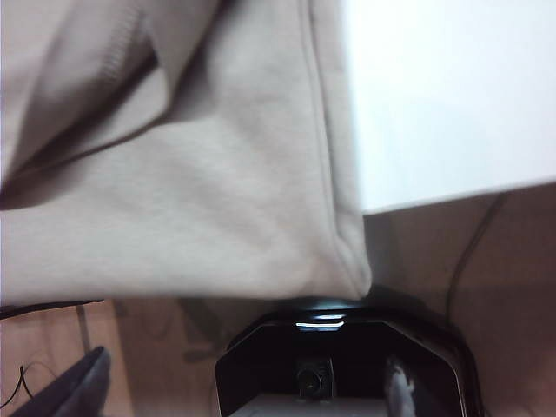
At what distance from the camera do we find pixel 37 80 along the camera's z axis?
0.133m

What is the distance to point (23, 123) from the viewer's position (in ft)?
0.455

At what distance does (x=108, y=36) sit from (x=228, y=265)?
0.086 metres

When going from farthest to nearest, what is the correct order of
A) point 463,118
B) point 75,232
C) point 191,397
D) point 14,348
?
1. point 14,348
2. point 191,397
3. point 75,232
4. point 463,118

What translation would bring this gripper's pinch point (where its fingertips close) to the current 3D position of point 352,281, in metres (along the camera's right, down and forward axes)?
(0.028, -0.017, 0.012)

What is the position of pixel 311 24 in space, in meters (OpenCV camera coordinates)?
(0.009, -0.055, 0.119)

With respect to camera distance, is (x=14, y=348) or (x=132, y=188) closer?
(x=132, y=188)

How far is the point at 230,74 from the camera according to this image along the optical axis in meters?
0.128

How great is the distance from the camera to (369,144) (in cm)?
11.7

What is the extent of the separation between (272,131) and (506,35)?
68 millimetres

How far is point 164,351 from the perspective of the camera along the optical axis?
1.012m

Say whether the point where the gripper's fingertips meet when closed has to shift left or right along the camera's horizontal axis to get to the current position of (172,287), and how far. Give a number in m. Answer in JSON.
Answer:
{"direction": "left", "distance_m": 0.029}

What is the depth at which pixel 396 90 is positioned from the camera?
0.371 feet

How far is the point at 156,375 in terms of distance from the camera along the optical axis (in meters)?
1.026

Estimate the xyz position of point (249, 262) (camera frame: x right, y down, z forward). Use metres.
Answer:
(-0.011, 0.018, 0.125)

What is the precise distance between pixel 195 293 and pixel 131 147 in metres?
0.064

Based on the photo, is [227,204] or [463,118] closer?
[463,118]

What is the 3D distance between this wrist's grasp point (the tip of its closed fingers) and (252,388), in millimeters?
872

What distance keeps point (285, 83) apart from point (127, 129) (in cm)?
7.1

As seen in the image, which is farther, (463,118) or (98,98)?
(98,98)

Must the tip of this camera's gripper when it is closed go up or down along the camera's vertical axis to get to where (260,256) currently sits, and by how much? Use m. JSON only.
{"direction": "up", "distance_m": 0.022}

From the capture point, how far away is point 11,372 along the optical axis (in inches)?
50.78

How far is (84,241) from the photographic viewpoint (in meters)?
0.163

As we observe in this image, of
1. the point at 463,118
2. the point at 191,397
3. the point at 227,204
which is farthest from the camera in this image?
the point at 191,397

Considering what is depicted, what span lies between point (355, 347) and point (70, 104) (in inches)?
29.93

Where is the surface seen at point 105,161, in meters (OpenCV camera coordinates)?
(-0.072, -0.019, 0.161)

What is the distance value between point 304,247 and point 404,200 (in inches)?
1.24
